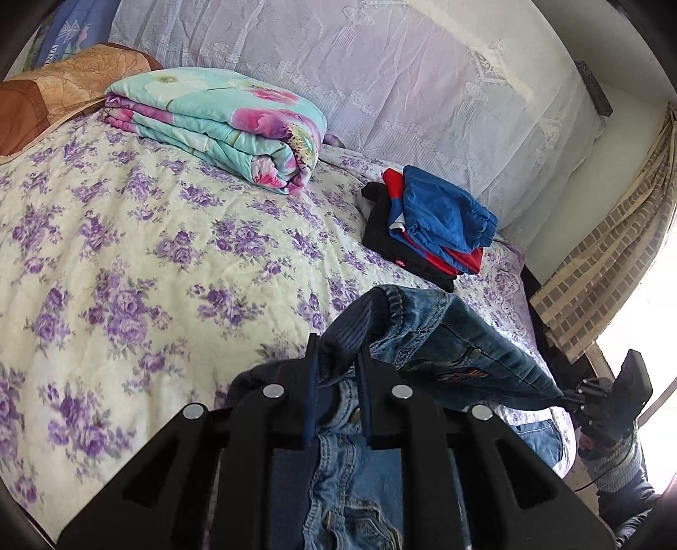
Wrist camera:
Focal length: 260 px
[INFO] depth to the spot at (153, 222): 214 millimeters.
[INFO] the spot at (225, 118) z distance from camera: 324 millimeters.
[INFO] camera range to the spot at (252, 429): 59 millimeters.
[INFO] farthest of the spot at (294, 209) and the spot at (394, 305): The spot at (294, 209).
[INFO] direct distance the spot at (153, 222)–the spot at (294, 209): 217 millimeters.
[INFO] lens-to-spot at (301, 156) distance: 375 millimeters.
